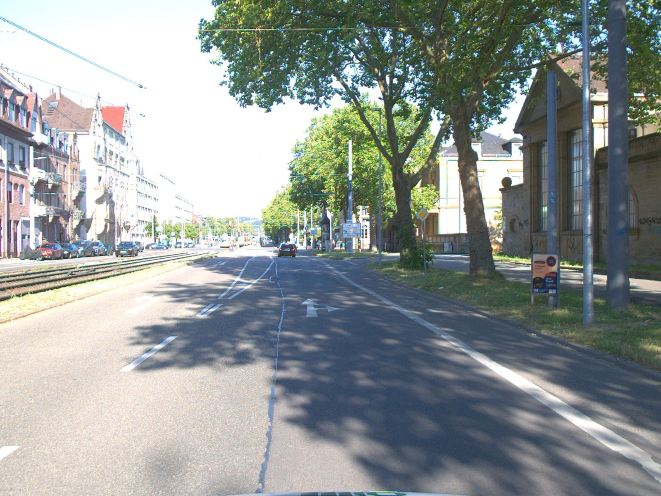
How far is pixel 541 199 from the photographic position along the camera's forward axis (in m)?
41.6

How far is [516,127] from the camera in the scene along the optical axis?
42747 millimetres

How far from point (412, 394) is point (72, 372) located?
4.00 m

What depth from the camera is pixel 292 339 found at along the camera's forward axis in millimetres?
10902

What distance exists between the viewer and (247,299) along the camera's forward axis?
18555mm

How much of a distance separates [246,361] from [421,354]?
101 inches

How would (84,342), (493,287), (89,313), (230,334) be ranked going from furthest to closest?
(493,287) > (89,313) > (230,334) > (84,342)

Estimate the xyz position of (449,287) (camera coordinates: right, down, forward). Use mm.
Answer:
(3947, 1226, 22174)

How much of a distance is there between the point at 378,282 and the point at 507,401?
22.8 metres

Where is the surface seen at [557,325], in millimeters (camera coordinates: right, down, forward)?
(4262, 1373, 12584)

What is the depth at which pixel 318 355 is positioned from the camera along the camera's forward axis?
9.31m

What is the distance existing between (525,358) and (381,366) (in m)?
2.34

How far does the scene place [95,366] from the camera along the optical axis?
26.9 ft

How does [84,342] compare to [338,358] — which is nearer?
[338,358]

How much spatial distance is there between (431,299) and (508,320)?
19.6 ft

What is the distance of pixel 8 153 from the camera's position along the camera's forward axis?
61.7m

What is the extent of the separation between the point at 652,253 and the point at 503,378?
79.1 feet

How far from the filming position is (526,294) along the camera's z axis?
18.1 meters

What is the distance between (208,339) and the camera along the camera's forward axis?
420 inches

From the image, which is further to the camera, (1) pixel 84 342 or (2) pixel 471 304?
(2) pixel 471 304

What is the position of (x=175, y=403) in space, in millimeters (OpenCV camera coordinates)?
(-1526, 1455, 6539)

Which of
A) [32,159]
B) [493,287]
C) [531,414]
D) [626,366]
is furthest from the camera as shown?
[32,159]

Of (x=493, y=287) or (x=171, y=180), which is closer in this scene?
(x=493, y=287)
